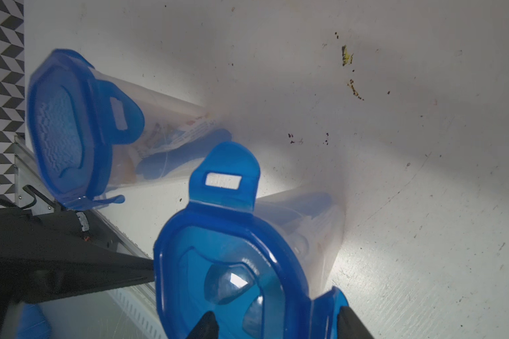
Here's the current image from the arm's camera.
State the lateral offset of the lid at x=77, y=118 with respect to the gripper tips. Use cm. Digits only. Count right as positive.

-11.0

How far does the TCP still need to travel forward to reach the level of the lid at x=77, y=118 in cm? Digits only.

7.1

